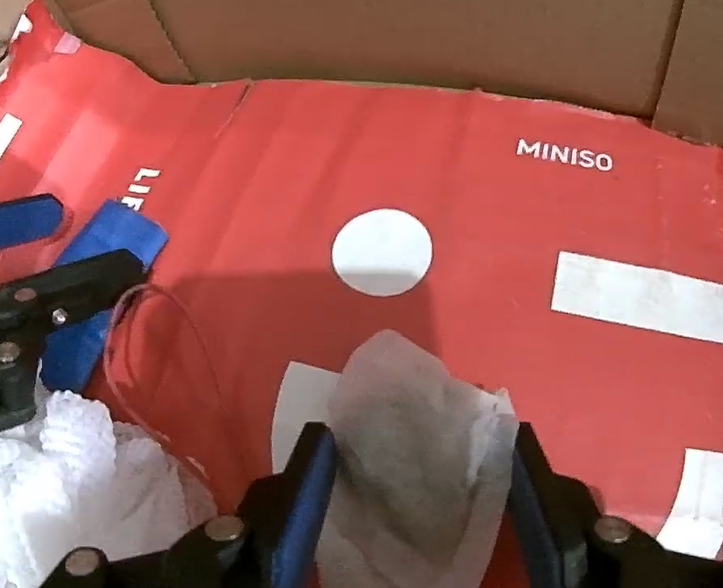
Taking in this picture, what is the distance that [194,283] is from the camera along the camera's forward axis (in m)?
0.168

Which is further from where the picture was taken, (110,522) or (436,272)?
(436,272)

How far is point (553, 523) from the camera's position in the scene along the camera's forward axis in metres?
0.075

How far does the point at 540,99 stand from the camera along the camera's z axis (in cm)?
16.9

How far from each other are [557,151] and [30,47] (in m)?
0.250

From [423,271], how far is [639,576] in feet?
0.359

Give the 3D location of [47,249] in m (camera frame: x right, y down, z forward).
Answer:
(-0.144, -0.021, 0.192)

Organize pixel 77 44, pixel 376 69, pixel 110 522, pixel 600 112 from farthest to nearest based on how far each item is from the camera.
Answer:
pixel 77 44 → pixel 376 69 → pixel 600 112 → pixel 110 522

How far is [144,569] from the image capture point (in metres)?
0.071

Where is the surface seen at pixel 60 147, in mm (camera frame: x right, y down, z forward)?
(-148, -71, 202)

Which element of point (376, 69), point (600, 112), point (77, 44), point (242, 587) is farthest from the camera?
point (77, 44)

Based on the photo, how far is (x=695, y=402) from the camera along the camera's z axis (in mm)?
116

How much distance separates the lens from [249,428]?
14.0 cm

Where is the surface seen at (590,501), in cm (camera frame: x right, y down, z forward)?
(4.3, 4.0, 8.1)

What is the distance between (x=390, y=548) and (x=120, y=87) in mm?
240

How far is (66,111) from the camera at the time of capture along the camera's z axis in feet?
0.671

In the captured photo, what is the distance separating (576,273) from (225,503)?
12.6 centimetres

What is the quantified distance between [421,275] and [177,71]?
170mm

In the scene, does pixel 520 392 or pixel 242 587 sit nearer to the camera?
pixel 242 587

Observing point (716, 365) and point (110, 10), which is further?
point (110, 10)

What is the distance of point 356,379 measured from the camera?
134 mm

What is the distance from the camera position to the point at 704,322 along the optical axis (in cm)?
12.5

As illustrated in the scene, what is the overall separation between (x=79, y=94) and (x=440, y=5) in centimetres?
18.0
